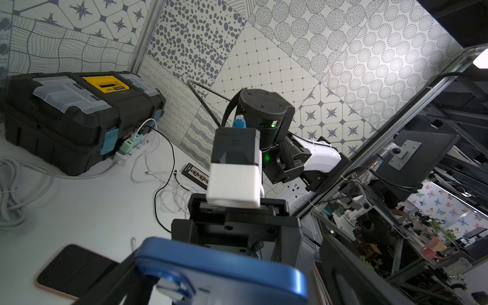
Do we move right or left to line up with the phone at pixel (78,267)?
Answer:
left
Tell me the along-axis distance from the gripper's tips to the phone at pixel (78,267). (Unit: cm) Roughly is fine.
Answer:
14 cm
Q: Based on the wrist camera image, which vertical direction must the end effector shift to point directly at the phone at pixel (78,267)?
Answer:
down
